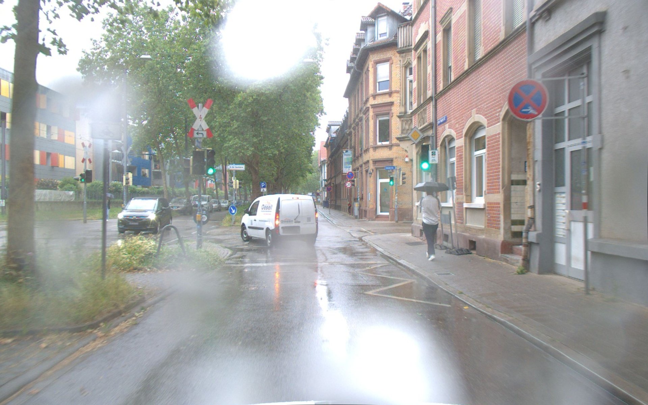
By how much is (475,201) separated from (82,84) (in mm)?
10757

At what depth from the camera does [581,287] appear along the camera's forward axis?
858cm

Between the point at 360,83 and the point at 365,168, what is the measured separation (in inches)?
323

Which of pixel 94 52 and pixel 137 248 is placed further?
pixel 137 248

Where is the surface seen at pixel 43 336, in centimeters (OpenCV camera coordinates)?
(-304, 139, 578)

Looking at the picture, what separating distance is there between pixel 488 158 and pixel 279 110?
108 feet

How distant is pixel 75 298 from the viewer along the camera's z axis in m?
7.63

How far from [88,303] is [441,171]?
44.2ft

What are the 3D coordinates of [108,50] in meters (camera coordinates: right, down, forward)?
(-3.20, -2.05, 7.90)

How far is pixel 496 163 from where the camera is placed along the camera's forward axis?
42.1ft

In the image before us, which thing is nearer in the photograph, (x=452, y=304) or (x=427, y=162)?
(x=452, y=304)

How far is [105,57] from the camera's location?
7899mm

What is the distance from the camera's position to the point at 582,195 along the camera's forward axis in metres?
9.67

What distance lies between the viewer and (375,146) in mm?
36908

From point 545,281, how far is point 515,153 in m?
4.27

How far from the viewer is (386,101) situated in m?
36.4

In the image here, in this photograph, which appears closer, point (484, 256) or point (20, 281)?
point (20, 281)

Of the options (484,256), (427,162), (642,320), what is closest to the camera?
(642,320)

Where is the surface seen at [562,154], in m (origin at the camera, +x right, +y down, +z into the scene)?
(4.38, -0.81, 10.24)

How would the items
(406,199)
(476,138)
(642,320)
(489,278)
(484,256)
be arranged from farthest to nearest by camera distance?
(406,199) > (476,138) > (484,256) > (489,278) > (642,320)

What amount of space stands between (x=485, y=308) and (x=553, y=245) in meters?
3.25

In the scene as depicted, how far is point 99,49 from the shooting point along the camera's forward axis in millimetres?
7838

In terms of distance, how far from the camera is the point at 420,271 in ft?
39.3
